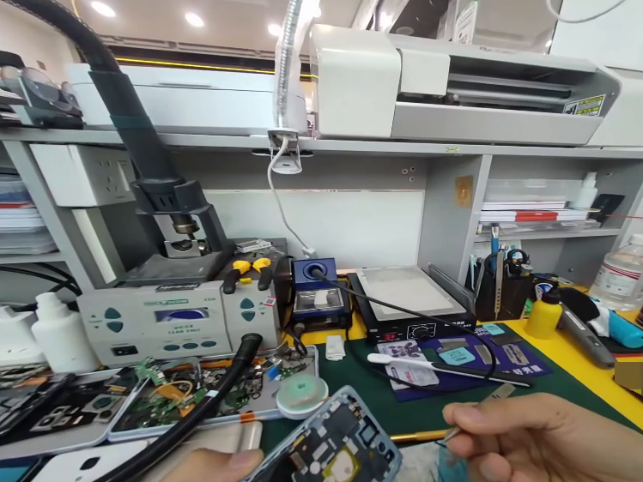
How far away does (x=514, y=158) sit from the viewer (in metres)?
0.505

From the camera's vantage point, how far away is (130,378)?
0.349 metres

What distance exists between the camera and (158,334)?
0.346 metres

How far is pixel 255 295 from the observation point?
0.337 metres

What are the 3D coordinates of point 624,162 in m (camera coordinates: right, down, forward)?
(0.546, -0.190, 0.409)

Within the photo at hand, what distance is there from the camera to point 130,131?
301 mm

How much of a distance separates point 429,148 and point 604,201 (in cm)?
41.2

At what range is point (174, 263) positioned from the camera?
0.368 meters

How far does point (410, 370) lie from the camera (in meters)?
0.312

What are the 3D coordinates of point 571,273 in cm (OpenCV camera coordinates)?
(55.8, 9.6, 52.4)

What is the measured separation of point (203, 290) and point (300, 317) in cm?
14.6

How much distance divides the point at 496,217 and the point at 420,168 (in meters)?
0.209

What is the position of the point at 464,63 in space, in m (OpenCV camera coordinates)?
(0.229, -0.378, 0.411)

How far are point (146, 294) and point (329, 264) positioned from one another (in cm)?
23.7

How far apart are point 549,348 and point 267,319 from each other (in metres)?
0.382

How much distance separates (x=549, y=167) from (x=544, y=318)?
393 mm

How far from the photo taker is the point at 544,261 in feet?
1.811

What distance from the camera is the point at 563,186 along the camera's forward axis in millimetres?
385
